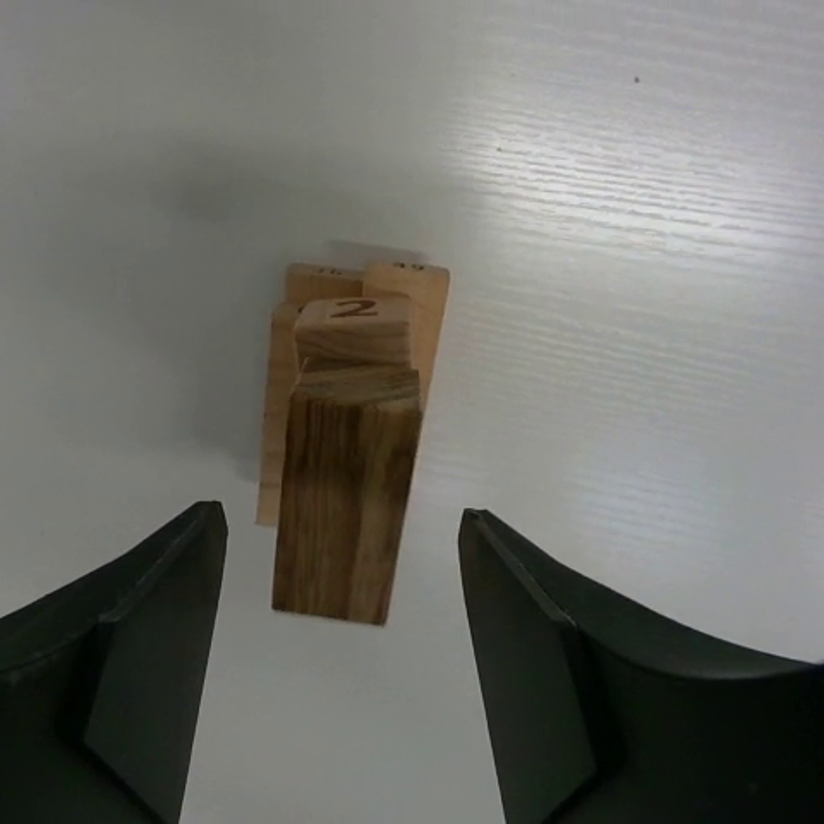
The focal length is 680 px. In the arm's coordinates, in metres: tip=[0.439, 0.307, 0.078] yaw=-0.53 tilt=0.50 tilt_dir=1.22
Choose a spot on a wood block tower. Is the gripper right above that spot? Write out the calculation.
Wood block tower: at (340, 464)
Where the gripper would land: (339, 502)
Offset right in the picture: about 0.000 m
Offset up in the picture: about 0.009 m
Picture right, in the arm's axes = (cos(yaw), sin(yaw)) = (cos(-0.53), sin(-0.53)) = (0.863, -0.506)
Picture up, in the arm's axes = (-sin(yaw), cos(yaw)) = (0.506, 0.863)
Move = offset right * picture right + offset up * picture up = 0.000 * (0.863, -0.506) + 0.009 * (0.506, 0.863) = (0.005, 0.008) m
Goal = tip + move = (0.439, 0.307) + (0.005, 0.008) = (0.444, 0.315) m
Distance to move = sqrt(0.005^2 + 0.008^2) = 0.009 m
Lined up (within 0.02 m)? 0.009 < 0.02, so yes
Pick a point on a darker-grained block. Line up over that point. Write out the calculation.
Darker-grained block: at (342, 533)
Where the gripper would land: (339, 502)
Offset right in the picture: about 0.000 m
Offset up in the picture: about -0.008 m
Picture right, in the arm's axes = (cos(yaw), sin(yaw)) = (cos(-0.53), sin(-0.53)) = (0.863, -0.506)
Picture up, in the arm's axes = (-sin(yaw), cos(yaw)) = (0.506, 0.863)
Move = offset right * picture right + offset up * picture up = 0.000 * (0.863, -0.506) + (-0.008) * (0.506, 0.863) = (-0.004, -0.007) m
Goal = tip + move = (0.439, 0.307) + (-0.004, -0.007) = (0.435, 0.300) m
Distance to move = sqrt((-0.004)^2 + (-0.007)^2) = 0.008 m
Lined up before moving (within 0.02 m)? 0.008 < 0.02, so yes
